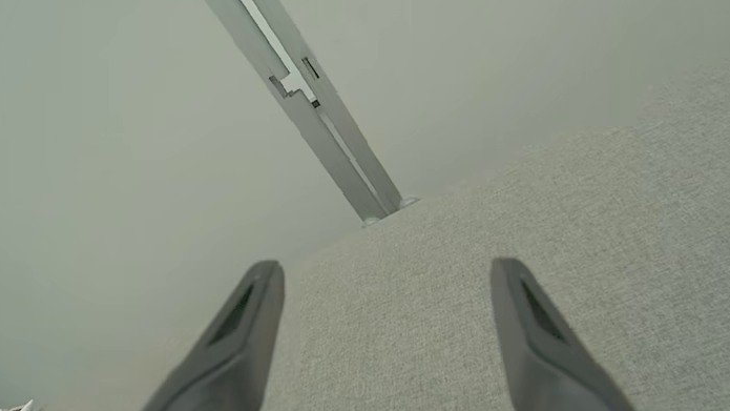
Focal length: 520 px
Depth check: is the point at 572,107 in front of the point at 395,407 from the camera's point of view?
(A) Yes (B) No
Answer: B
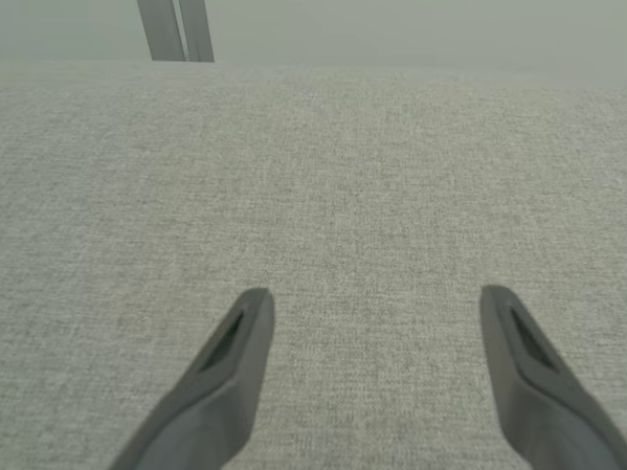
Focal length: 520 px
Depth check: is the point at 285,161 in front of the point at 104,294 from the camera's point of view?
(A) Yes (B) No
Answer: B
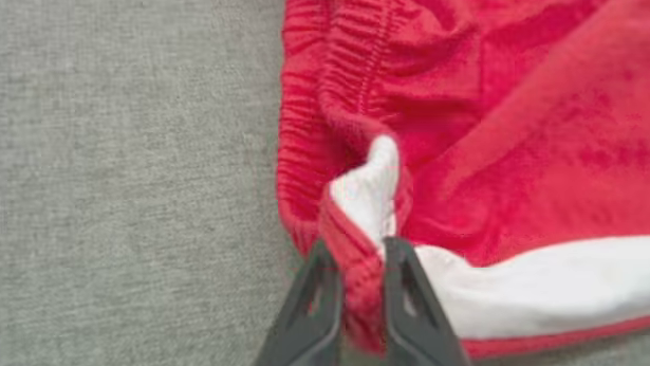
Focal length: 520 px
Depth check: is the point at 531,355 in front of the point at 592,37 from the camera's point of view?
(A) Yes (B) No
Answer: A
